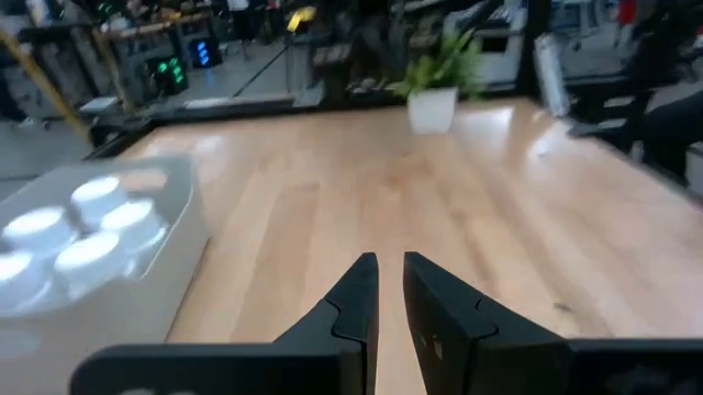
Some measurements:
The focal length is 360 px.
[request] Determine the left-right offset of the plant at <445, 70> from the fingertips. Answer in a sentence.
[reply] To be in line with the plant at <445, 70>, the fingertips should slide 4.4 inches right.
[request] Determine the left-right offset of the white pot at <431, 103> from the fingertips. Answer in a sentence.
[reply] To be in line with the white pot at <431, 103>, the fingertips should slide 3.9 inches right.
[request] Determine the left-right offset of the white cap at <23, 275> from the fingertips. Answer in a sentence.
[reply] To be in line with the white cap at <23, 275>, the fingertips should slide 8.6 inches left.
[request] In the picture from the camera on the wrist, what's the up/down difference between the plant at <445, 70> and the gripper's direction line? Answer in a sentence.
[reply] Relative to where the jaws point in the wrist view, the plant at <445, 70> is 2.3 inches up.
